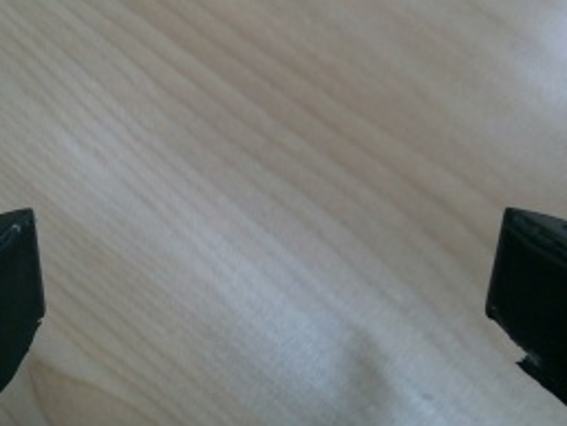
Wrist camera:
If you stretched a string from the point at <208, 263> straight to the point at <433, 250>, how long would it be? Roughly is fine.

7 centimeters

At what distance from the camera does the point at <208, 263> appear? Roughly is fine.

15 centimeters

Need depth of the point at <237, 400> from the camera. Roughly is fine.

13 centimeters

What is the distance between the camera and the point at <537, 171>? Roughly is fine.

18 centimeters

